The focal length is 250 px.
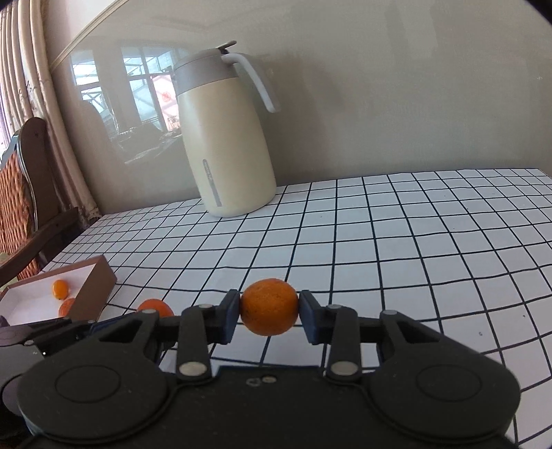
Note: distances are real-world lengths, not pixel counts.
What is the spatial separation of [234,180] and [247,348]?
0.26m

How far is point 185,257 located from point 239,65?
0.32 metres

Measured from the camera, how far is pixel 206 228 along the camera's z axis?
0.40 metres

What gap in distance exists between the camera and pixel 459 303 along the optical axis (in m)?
0.17

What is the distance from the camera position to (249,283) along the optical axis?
0.870 ft

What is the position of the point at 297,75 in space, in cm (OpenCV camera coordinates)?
(4.7, -27.7, 39.0)

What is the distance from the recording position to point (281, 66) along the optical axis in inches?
15.24

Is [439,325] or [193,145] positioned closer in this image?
[439,325]

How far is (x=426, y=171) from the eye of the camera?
41.2 centimetres

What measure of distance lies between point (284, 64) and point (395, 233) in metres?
0.34

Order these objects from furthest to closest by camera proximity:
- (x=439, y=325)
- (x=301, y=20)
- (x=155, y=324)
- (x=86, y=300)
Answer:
(x=301, y=20)
(x=86, y=300)
(x=439, y=325)
(x=155, y=324)

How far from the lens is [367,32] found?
0.31 meters

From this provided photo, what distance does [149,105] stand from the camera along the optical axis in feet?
1.58

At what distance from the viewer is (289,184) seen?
0.50 m

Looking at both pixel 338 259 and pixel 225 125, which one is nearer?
pixel 338 259

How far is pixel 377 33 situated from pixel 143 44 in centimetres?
48.0

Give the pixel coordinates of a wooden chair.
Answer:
(21,193)

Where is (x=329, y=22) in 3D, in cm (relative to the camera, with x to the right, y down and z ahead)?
(10.1, -36.1, 32.0)
